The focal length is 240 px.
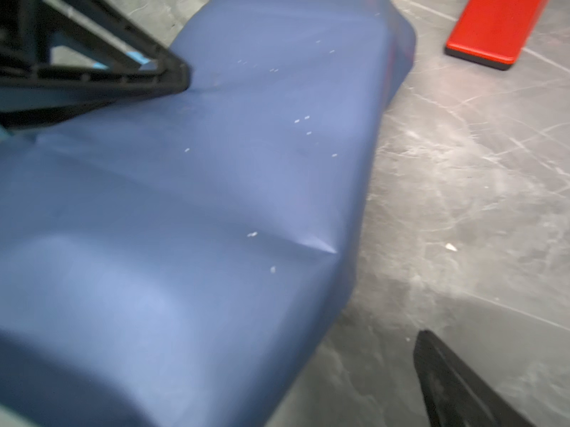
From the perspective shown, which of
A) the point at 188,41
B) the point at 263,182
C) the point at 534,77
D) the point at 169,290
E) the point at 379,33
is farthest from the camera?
the point at 534,77

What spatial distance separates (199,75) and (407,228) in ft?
0.516

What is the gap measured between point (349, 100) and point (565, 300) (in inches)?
6.36

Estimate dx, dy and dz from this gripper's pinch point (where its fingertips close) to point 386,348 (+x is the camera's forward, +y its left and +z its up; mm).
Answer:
(35, -47, -24)

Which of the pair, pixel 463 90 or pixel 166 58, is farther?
pixel 463 90

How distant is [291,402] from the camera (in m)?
0.131

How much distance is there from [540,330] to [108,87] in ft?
0.807

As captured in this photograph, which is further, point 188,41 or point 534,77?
point 534,77

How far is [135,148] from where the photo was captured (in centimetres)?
11.5

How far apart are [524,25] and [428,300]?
216mm

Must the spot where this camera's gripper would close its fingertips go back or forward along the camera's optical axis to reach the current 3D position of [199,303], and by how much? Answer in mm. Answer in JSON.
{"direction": "back", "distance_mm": 19}

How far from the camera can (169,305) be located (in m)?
0.077

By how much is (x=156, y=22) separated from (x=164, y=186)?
0.354 metres

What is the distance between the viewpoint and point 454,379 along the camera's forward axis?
71 mm

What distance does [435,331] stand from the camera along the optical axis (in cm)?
12.8

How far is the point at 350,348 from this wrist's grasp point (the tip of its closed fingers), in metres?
0.054

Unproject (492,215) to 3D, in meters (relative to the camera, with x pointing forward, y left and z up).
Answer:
(0.145, -0.140, -0.001)

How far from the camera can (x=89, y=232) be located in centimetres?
8.9

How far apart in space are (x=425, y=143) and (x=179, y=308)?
193 mm

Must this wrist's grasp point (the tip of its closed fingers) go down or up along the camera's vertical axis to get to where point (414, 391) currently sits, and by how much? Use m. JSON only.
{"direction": "down", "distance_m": 0.040}

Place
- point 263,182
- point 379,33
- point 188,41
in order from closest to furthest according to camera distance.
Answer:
point 263,182
point 379,33
point 188,41

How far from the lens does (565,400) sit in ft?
0.339

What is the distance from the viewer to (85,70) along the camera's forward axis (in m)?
0.110

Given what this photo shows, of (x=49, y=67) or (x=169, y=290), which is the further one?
(x=49, y=67)

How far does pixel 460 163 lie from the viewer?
0.164m

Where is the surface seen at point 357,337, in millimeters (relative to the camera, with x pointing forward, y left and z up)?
(136, -43, -67)

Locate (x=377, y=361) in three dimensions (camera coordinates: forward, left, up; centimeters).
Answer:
(12.9, -5.2, -7.7)
